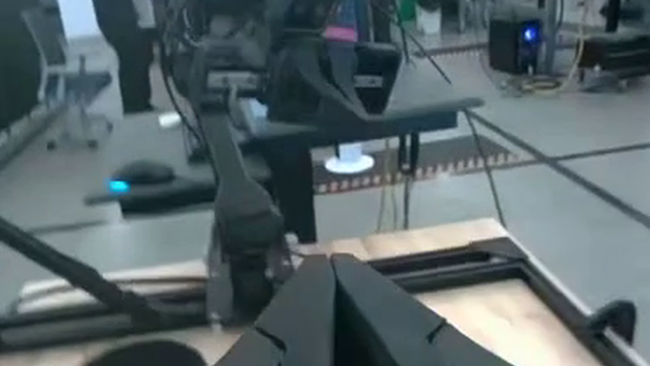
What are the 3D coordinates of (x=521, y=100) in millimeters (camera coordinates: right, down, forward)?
(1513, -644, 4530)

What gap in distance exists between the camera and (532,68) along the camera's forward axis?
14.842 ft

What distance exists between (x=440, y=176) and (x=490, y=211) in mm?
476

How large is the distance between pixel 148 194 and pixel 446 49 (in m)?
4.285

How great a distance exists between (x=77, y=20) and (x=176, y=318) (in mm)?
3570

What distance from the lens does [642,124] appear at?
3831 mm

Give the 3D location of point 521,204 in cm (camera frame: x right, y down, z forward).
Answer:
(99.3, 10.9, 298.1)

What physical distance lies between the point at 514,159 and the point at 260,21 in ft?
10.500

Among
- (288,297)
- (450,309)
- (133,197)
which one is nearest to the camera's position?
(288,297)

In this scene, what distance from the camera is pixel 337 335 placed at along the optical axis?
0.285 ft

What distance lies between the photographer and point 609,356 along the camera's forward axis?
2.101 feet

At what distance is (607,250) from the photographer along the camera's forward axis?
8.354ft

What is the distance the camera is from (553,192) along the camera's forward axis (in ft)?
10.243

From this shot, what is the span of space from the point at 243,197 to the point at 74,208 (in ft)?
9.625

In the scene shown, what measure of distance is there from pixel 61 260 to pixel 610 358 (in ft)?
2.103

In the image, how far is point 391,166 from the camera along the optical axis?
331.9 centimetres

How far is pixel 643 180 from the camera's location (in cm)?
312.4

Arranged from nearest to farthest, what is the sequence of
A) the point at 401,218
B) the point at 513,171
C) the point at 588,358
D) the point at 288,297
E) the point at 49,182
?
the point at 288,297 < the point at 588,358 < the point at 401,218 < the point at 513,171 < the point at 49,182

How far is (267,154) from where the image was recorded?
1.046 m

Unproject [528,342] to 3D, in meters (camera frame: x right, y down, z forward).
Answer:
(0.235, 0.185, 0.682)

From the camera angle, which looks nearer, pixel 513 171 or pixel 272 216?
pixel 272 216

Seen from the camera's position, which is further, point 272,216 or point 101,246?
point 101,246

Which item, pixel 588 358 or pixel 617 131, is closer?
pixel 588 358
